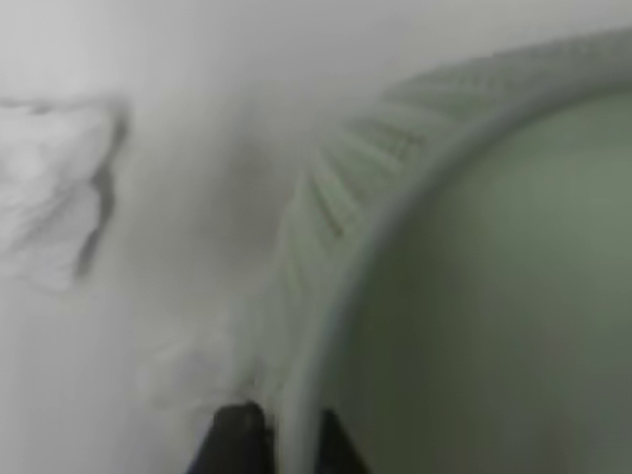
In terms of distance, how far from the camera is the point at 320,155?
0.222m

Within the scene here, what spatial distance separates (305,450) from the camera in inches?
4.09

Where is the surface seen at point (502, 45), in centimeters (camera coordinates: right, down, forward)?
(4.5, -4.6, 22.5)

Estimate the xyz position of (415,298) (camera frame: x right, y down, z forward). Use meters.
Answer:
(0.018, 0.011, 0.171)

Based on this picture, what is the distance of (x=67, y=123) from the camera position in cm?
19.8

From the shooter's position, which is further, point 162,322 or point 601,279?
point 162,322

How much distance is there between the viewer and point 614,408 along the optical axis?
186mm

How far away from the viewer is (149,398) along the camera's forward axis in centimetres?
22.9

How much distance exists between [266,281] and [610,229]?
0.277ft

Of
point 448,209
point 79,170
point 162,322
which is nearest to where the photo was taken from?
point 448,209

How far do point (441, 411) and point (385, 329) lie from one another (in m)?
0.020

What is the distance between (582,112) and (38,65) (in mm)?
123

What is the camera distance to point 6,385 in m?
0.224

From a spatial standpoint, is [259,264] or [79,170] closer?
[79,170]

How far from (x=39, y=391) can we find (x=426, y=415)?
0.341ft

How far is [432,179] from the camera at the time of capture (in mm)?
169

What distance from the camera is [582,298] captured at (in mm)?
181

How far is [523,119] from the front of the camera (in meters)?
0.171

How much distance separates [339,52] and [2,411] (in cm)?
12.2

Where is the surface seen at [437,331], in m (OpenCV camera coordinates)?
(0.023, 0.018, 0.173)

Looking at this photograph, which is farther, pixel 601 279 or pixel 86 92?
pixel 86 92

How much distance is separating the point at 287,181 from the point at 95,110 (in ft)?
0.169

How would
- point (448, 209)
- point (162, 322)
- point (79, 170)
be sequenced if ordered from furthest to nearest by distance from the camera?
1. point (162, 322)
2. point (79, 170)
3. point (448, 209)
